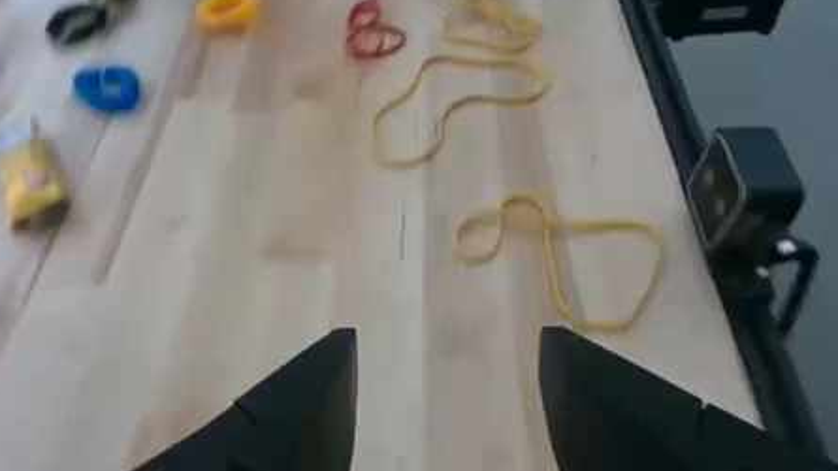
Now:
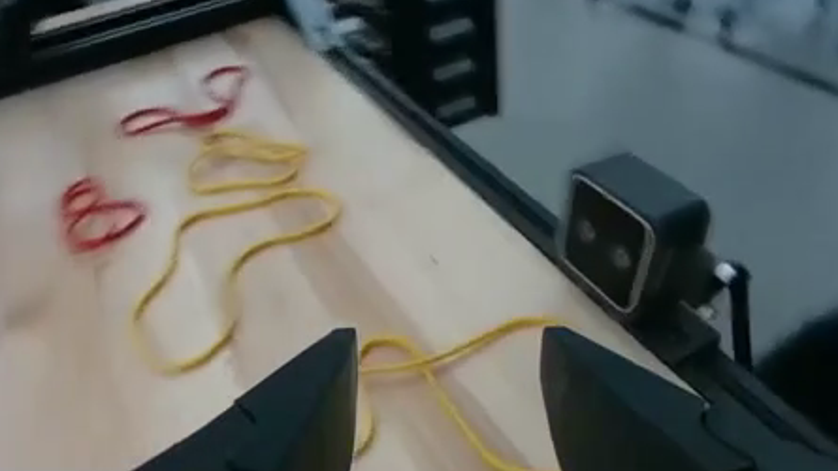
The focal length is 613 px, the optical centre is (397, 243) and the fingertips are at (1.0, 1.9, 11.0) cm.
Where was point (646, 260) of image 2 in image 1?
[732, 218]
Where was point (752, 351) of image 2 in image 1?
[796, 319]
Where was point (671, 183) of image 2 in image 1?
[786, 165]
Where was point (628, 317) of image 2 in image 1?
[708, 252]
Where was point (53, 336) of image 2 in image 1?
[323, 112]
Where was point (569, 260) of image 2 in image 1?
[690, 192]
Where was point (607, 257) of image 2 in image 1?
[712, 202]
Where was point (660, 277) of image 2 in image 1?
[744, 232]
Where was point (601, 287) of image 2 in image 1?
[701, 221]
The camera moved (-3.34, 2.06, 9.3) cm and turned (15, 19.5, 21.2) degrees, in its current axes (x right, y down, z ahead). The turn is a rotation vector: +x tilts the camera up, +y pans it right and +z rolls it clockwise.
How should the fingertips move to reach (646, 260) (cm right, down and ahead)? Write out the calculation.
Match in image 1: (732, 218)
Lens distortion: small
Without the rotation = (732, 218) rotated by (-15, -19.5, -21.2) degrees = (500, 300)
Shift in x = 500 - 646 = -146 px
Pixels from centre = 500 - 397 = 103 px
Depth = (focal length × move right - pixels from centre × move ahead) / shift = (613 × (-3.34) - 103 × 9.3) / (-146) = (-2047.42 - 957.9) / (-146) = -3005.32 / (-146) = 20.6 cm
Right of the camera = (x - centre x) × depth / focal length = (646 - 397) × 20.6 / 613 = 8.4 cm
Down from the camera = (y - centre y) × depth / focal length = (260 - 243) × 20.6 / 613 = 0.6 cm
Offset = (right, down, depth) - fingertips = (8.4, 0.6, 20.6) - (1.0, 1.9, 11.0) = (7.4, -1.3, 9.6) cm
If I closed now, would that point be between the fingertips? no
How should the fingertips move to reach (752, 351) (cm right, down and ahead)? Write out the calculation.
Match in image 1: (796, 319)
Lens distortion: small
Without the rotation = (796, 319) rotated by (-15, -19.5, -21.2) degrees = (584, 363)
Shift in x = 584 - 752 = -168 px
Pixels from centre = 584 - 397 = 187 px
Depth = (focal length × move right - pixels from centre × move ahead) / shift = (613 × (-3.34) - 187 × 9.3) / (-168) = (-2047.42 - 1739.1) / (-168) = -3786.52 / (-168) = 22.5 cm
Right of the camera ≈ 13.2 cm
Down from the camera ≈ 4.0 cm
Offset = (right, down, depth) - fingertips = (13.2, 4.0, 22.5) - (1.0, 1.9, 11.0) = (12.2, 2.1, 11.5) cm
If I closed now, would that point be between the fingertips? no
